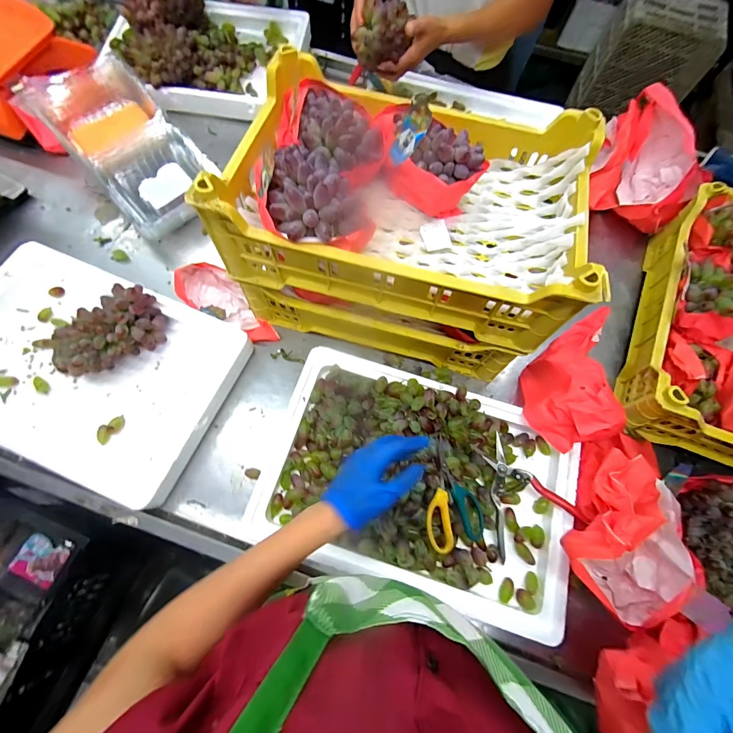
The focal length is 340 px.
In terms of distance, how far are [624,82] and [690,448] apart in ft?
5.417

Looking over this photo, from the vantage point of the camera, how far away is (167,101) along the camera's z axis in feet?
2.541

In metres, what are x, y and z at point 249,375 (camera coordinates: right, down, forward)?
(-0.204, 0.016, 0.593)

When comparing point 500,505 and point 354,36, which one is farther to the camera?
point 354,36

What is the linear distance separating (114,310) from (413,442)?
0.493 m

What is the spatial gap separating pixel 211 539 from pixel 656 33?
2080 mm

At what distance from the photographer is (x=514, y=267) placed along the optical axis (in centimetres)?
47.9

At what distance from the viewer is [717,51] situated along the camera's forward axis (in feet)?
3.917

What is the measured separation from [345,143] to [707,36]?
169.0 cm

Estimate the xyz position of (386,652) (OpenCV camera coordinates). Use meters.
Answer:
(0.012, 0.178, 0.211)

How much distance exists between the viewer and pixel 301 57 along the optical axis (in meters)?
0.470

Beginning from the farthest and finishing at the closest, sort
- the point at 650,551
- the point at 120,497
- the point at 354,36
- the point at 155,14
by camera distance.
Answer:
the point at 155,14 > the point at 354,36 > the point at 120,497 > the point at 650,551

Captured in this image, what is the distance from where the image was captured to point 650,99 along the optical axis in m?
0.645

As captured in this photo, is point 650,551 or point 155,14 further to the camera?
point 155,14

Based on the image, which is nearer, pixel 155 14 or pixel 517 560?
pixel 517 560

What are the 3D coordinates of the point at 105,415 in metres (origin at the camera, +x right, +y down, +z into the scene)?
(-0.411, 0.077, 0.536)

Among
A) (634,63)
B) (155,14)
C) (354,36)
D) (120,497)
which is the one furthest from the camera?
(634,63)

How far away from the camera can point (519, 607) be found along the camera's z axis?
47.3 centimetres

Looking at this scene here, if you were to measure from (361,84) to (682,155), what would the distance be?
711 mm

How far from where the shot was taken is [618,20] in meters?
1.319

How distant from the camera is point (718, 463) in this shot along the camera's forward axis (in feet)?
1.743

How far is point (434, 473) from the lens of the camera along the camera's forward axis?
18.98 inches

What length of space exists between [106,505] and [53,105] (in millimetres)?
870
